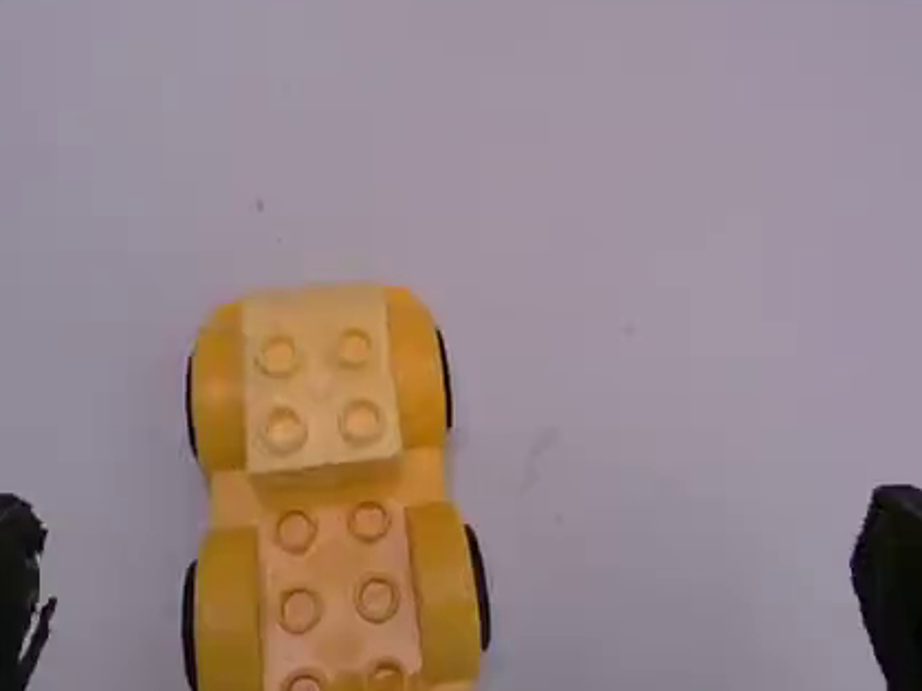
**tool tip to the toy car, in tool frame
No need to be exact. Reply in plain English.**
For the tool tip to get to the toy car, move it 24 mm left, 76 mm down and 54 mm forward.

